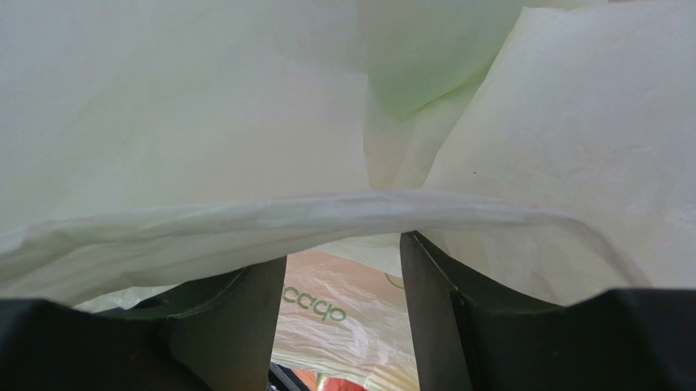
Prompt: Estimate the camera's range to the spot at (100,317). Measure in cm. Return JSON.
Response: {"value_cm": 4.4}

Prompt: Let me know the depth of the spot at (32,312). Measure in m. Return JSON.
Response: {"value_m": 0.035}

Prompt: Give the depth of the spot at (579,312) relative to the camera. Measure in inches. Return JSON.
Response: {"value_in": 1.5}

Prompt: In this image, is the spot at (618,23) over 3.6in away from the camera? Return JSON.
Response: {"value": true}

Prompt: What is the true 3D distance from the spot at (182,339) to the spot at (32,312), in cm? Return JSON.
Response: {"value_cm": 2.6}

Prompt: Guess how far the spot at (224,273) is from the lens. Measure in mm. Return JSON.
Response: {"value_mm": 95}

